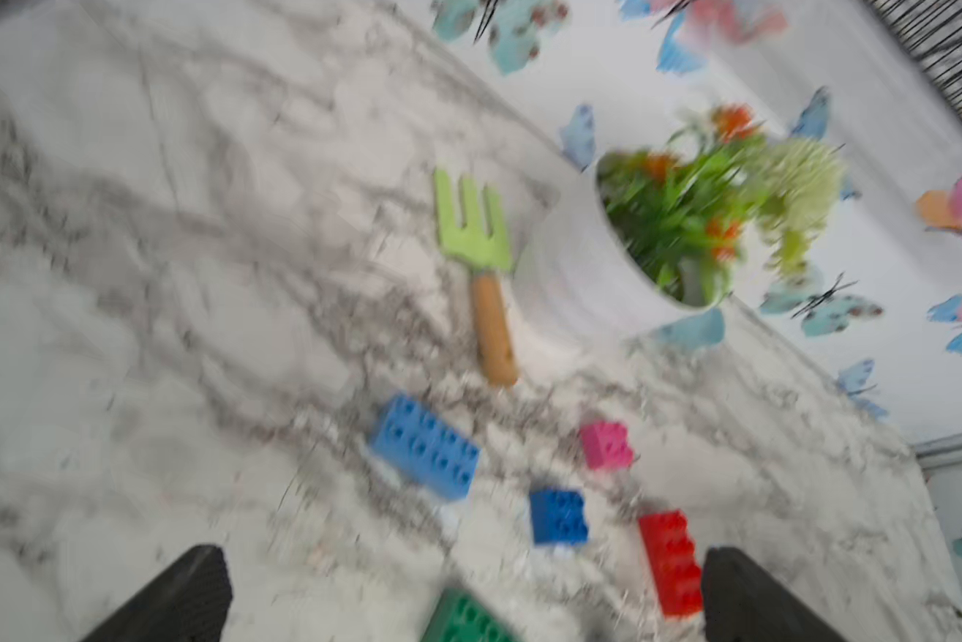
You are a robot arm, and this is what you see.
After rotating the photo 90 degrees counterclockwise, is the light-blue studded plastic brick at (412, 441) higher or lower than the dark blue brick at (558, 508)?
Lower.

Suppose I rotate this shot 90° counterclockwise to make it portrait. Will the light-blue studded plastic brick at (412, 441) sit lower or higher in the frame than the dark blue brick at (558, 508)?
Lower.

